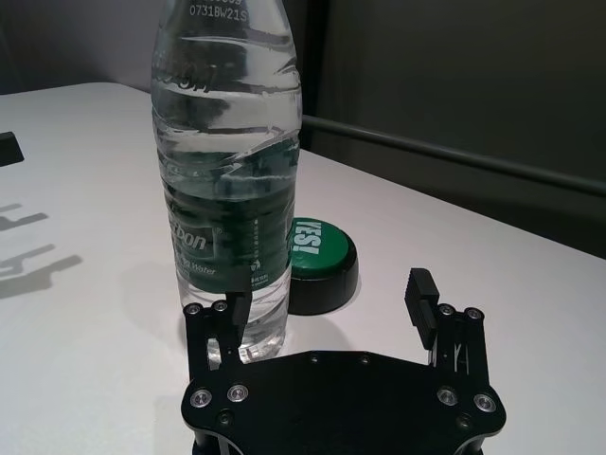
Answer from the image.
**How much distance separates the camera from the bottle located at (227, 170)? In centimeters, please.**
That's 15.2 centimeters.

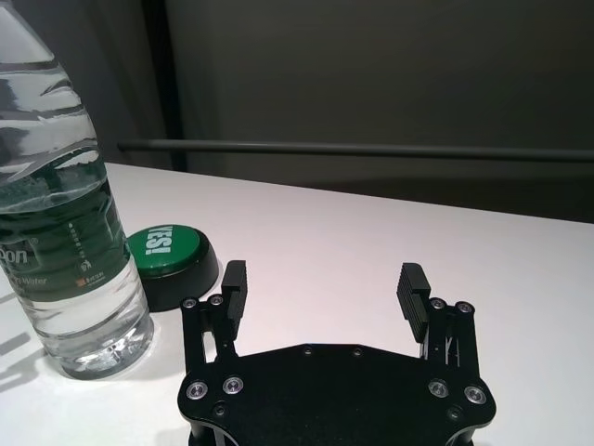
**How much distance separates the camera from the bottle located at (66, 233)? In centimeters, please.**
That's 18.3 centimeters.

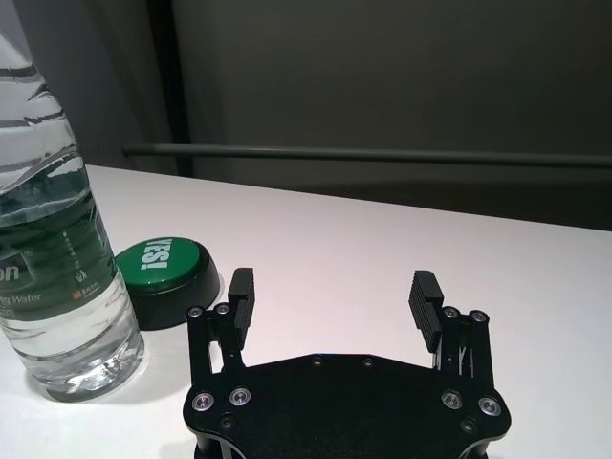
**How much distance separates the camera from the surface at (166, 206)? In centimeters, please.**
That's 45.5 centimeters.

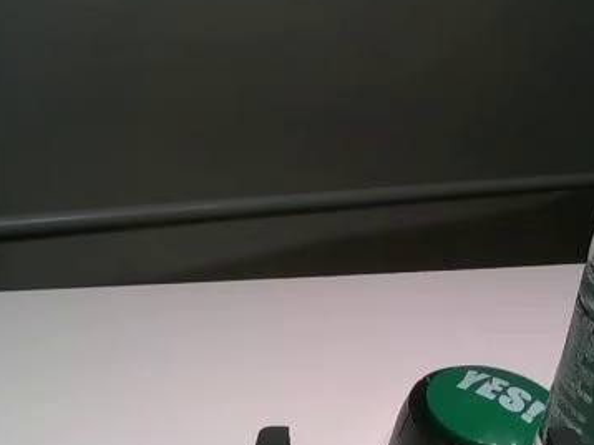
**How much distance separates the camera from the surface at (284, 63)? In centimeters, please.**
That's 80.8 centimeters.

